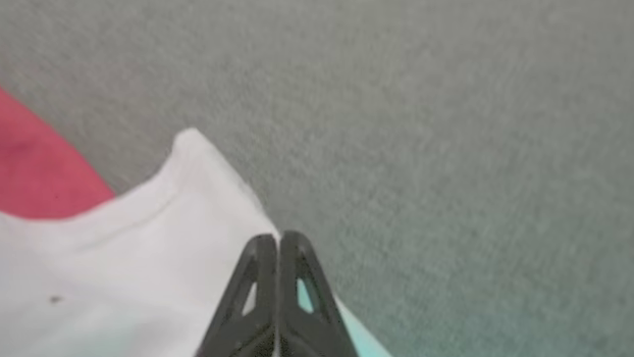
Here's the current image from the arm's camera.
The spot at column 522, row 104 is how far from the camera (mm)? 171 mm
I'd like the distance from the camera to the spot at column 37, row 28. Report lengths in mm. 199 mm
Range to the spot at column 50, row 56 (mm)? 189 mm
Next: the spot at column 614, row 275 or the spot at column 282, row 111, which is closer to the camera? the spot at column 614, row 275
Please determine how far apart the spot at column 522, row 104 and the spot at column 37, row 28 are. Report lengths in mm. 186 mm
Give me the range from the camera to the spot at column 574, row 140. Report lengths in mm. 162 mm
